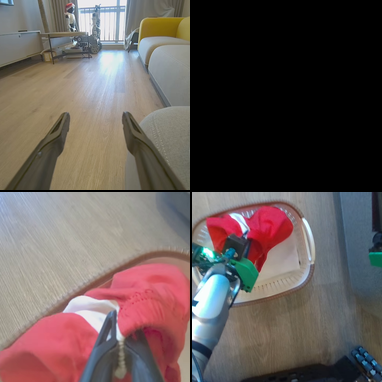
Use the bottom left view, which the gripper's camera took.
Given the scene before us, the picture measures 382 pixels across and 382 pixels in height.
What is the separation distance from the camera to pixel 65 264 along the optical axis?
391 mm

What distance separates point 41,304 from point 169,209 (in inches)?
14.11

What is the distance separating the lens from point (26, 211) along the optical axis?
0.466 meters

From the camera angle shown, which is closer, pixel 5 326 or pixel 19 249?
pixel 5 326

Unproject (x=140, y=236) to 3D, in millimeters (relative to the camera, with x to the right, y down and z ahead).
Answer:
(101, -112, 403)

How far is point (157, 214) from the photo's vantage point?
0.426m

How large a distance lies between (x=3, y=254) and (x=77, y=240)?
0.154 metres

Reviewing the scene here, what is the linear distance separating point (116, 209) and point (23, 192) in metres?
0.238

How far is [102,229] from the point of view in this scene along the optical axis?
16.63 inches

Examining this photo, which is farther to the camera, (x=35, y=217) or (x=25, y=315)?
(x=35, y=217)

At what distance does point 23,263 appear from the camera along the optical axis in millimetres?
402

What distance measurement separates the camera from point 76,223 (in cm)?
43.6

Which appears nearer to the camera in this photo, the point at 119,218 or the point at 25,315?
the point at 25,315

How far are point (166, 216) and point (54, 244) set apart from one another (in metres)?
0.266

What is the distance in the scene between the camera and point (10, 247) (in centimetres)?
42.3

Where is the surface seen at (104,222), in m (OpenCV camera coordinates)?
(0.023, -0.148, 0.431)

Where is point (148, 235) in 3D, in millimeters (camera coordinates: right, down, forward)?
(119, -116, 403)

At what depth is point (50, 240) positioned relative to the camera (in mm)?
422

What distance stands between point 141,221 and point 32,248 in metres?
0.247

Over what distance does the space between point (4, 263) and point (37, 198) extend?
0.620 feet

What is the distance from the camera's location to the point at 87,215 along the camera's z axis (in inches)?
17.49
